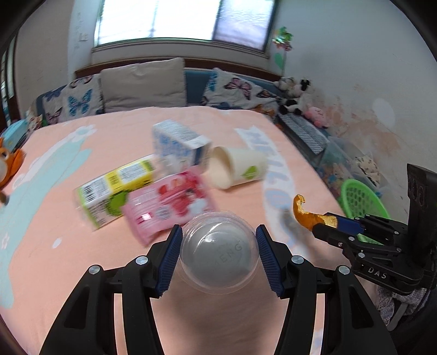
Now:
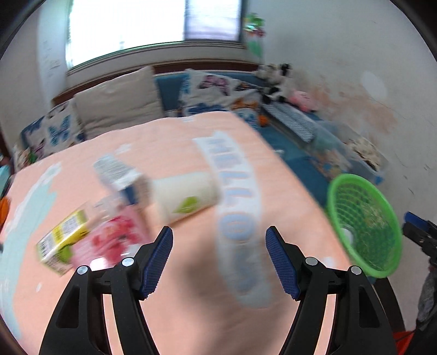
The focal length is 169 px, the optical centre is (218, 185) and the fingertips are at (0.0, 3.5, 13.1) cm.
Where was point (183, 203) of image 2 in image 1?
[247, 170]
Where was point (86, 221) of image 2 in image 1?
[152, 170]
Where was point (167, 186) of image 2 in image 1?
[236, 154]
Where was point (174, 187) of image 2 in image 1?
[243, 155]
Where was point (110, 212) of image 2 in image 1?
[175, 168]
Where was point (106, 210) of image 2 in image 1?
[172, 165]
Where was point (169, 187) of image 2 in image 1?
[237, 155]
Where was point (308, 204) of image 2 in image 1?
[328, 194]
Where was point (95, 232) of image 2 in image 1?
[161, 182]
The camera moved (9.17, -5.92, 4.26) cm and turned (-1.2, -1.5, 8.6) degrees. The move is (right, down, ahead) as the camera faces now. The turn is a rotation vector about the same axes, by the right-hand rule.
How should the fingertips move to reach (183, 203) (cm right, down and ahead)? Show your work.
Same point in image 1: (247, 170)
Lens distortion: small
With the camera's turn undone = (247, 170) rotated by (1.2, 1.5, -8.6) degrees = (249, 162)
Disparity in x = 249 - 183 = 66 px
Pixels from centre = 249 - 218 = 31 px
Depth = (focal length * move right - pixels from centre * move ahead) / disparity = (169 * 9.17 - 31 * 4.26) / 66 = (1549.73 - 132.06) / 66 = 1417.67 / 66 = 21.5 cm
Right of the camera = (x - centre x) * depth / focal length = (183 - 218) * 21.5 / 169 = -4.5 cm
Down from the camera = (y - centre y) * depth / focal length = (203 - 185) * 21.5 / 169 = 2.3 cm
From the fingertips = (right, down, depth) - fingertips = (-4.5, 2.3, 21.5) - (0.0, 3.5, 13.1) = (-4.5, -1.2, 8.4) cm
Between the fingers? no
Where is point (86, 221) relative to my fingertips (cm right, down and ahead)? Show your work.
Same point in image 1: (152, 170)
Lens distortion: too large to triangulate
Estimated depth ≈ 16.7 cm
Right of the camera ≈ -17.2 cm
Down from the camera ≈ 4.7 cm
From the fingertips = (right, down, depth) - fingertips = (-17.2, 4.7, 16.7) - (0.0, 3.5, 13.1) = (-17.2, 1.2, 3.6) cm
Between the fingers? no
